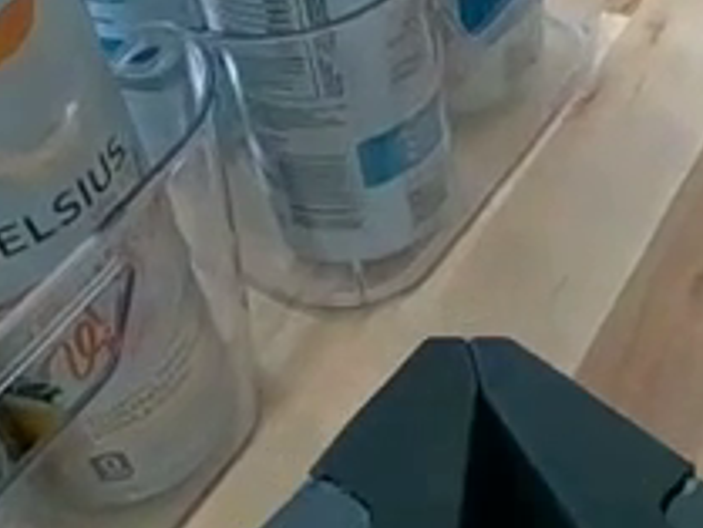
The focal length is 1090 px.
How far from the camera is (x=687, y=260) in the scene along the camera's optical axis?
0.298m

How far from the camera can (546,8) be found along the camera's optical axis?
376 millimetres

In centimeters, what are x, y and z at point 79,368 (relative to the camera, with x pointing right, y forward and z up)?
(-5.6, 22.9, -2.1)

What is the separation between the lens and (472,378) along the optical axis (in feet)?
0.311

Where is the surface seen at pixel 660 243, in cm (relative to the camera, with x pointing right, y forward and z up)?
(8.7, 30.3, 0.6)

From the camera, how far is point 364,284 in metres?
0.311

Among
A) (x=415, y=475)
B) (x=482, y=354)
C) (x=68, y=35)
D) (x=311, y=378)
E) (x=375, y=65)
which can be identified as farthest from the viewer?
(x=311, y=378)

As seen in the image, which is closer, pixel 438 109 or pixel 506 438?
pixel 506 438

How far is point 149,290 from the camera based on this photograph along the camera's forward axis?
233mm

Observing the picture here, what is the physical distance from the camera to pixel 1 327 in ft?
0.645

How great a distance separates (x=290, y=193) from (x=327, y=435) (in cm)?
6.5

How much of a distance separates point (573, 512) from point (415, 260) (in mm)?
244

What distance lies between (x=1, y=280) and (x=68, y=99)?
0.037m

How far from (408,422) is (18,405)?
0.539 ft

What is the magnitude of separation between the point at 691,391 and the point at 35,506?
159mm

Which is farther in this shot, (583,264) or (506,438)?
(583,264)

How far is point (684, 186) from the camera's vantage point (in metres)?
0.315

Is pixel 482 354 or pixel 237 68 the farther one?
pixel 237 68

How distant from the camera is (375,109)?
27.2 cm

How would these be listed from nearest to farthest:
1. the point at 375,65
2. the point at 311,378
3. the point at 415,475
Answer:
the point at 415,475, the point at 375,65, the point at 311,378

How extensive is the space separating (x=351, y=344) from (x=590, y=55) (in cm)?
13.5

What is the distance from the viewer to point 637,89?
1.125 feet

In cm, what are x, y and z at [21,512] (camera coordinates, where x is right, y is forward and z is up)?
(-7.1, 24.1, -5.4)
